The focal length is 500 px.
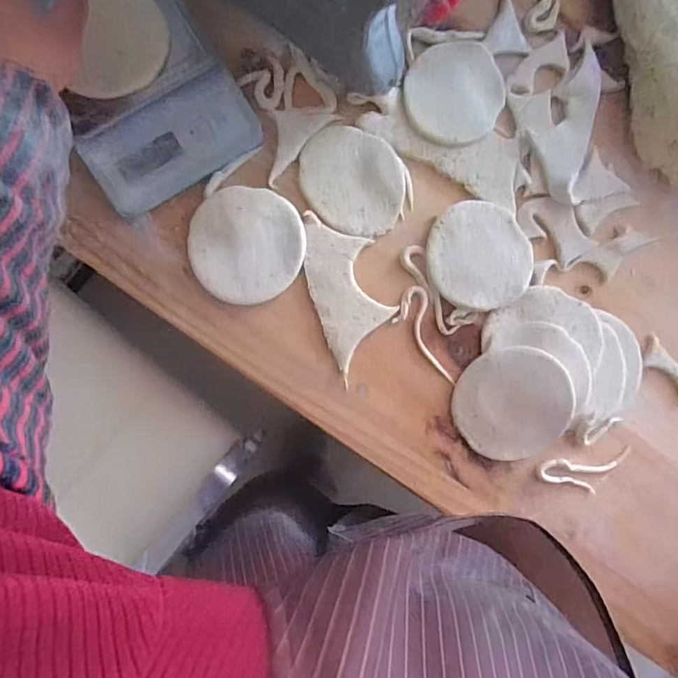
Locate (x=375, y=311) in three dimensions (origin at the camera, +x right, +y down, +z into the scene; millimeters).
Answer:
(36, -28, 494)

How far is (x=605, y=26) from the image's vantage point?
52.7 cm

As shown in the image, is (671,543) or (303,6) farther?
(671,543)

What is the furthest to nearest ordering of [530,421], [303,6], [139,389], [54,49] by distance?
[139,389], [530,421], [303,6], [54,49]

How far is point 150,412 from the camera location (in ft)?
1.97

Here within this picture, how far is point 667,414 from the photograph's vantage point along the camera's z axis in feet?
1.69

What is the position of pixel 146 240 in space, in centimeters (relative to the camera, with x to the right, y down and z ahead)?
(-18.9, -9.7, 48.9)

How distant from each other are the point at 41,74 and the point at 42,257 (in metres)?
0.14

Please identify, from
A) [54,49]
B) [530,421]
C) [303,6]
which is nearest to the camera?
[54,49]

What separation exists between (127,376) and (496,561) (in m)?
0.45

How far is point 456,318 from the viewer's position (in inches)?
19.73

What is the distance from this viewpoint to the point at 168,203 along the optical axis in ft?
1.60

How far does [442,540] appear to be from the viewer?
338mm

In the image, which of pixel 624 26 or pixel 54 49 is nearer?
pixel 54 49

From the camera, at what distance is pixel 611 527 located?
1.659 ft

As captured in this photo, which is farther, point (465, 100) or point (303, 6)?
point (465, 100)

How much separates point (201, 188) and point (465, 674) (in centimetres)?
44.2

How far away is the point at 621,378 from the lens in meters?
0.50

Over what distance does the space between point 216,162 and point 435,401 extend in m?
0.32

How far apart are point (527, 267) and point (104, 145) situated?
41.9 centimetres

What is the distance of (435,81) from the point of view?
19.96 inches

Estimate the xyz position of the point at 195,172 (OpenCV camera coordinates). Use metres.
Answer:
(-0.140, -0.162, 0.485)

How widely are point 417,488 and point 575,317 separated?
0.23 meters
